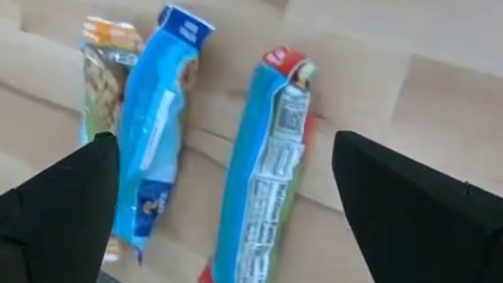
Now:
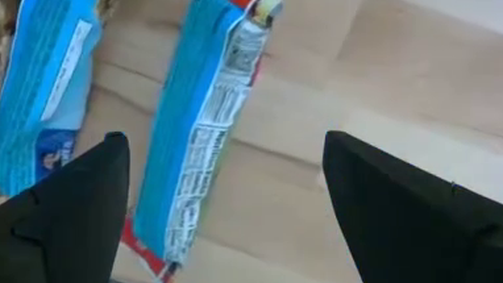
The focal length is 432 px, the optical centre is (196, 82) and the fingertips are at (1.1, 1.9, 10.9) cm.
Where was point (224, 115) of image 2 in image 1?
[282, 169]
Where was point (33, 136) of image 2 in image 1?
[134, 184]
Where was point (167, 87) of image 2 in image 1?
[235, 144]
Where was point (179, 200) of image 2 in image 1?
[247, 248]
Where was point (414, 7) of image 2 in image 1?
[462, 70]
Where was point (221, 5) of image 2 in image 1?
[271, 74]
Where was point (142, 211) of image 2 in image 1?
[219, 259]
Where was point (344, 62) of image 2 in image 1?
[398, 124]
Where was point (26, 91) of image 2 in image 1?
[129, 146]
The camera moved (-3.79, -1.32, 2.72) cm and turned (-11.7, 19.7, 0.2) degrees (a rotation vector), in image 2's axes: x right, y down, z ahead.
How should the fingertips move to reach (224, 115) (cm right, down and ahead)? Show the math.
Match in image 1: (282, 169)
Lens distortion: small
Corrected for the turn = (282, 169) rotated by (11.7, -19.7, -0.2) degrees = (131, 78)
Parallax in x = 131 - 224 = -93 px
Pixels from centre = 131 - 196 = -65 px
Depth = (focal length * move right - pixels from centre * move ahead) / parallax = (432 * (-3.79) - (-65) * 2.72) / (-93) = (-1637.28 - (-176.8)) / (-93) = -1460.48 / (-93) = 15.7 cm
Right of the camera = (x - centre x) * depth / focal length = (224 - 196) * 15.7 / 432 = 1.0 cm
Down from the camera = (y - centre y) * depth / focal length = (115 - 82) * 15.7 / 432 = 1.2 cm
Offset = (right, down, depth) - fingertips = (1.0, 1.2, 15.7) - (1.1, 1.9, 10.9) = (-0.1, -0.7, 4.8) cm
Between the fingers? no
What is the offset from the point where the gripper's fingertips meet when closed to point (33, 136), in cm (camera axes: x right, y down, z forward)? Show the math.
Match in image 1: (134, 184)
Lens distortion: small
Corrected for the turn = (134, 184) rotated by (11.7, -19.7, -0.2) degrees = (-28, 100)
Parallax in x = -28 - 33 = -61 px
Pixels from centre = -28 - 196 = -224 px
Depth = (focal length * move right - pixels from centre * move ahead) / parallax = (432 * (-3.79) - (-224) * 2.72) / (-61) = (-1637.28 - (-609.28)) / (-61) = -1028 / (-61) = 16.9 cm
Right of the camera = (x - centre x) * depth / focal length = (33 - 196) * 16.9 / 432 = -6.4 cm
Down from the camera = (y - centre y) * depth / focal length = (136 - 82) * 16.9 / 432 = 2.1 cm
Offset = (right, down, depth) - fingertips = (-6.4, 2.1, 16.9) - (1.1, 1.9, 10.9) = (-7.5, 0.2, 6.0) cm
Between the fingers? no
